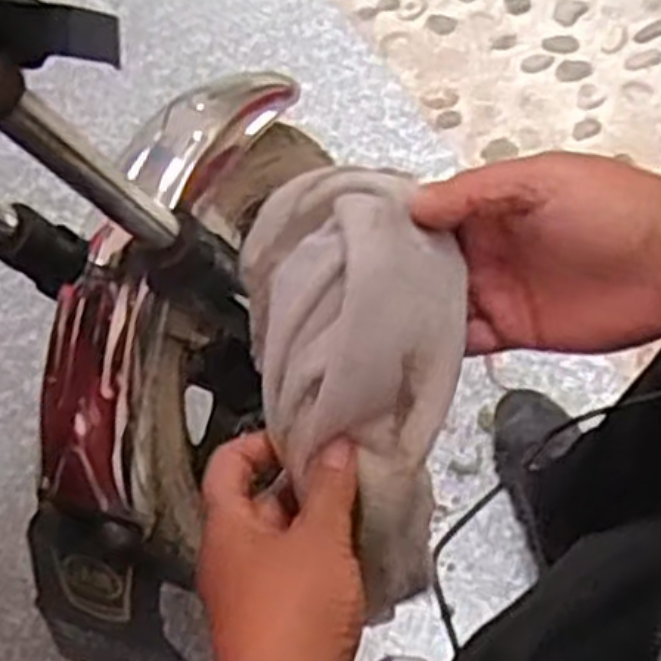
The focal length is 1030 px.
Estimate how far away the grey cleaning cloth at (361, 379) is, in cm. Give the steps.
Edges: (332, 165), (389, 618)
True size: about 20.3 cm
Size in pixels = sqrt((389 - 332)^2 + (618 - 165)^2) = 457 px
Distance = focal length * true size / size in pixels = 1030 * 20.3 / 457 = 45.8 cm
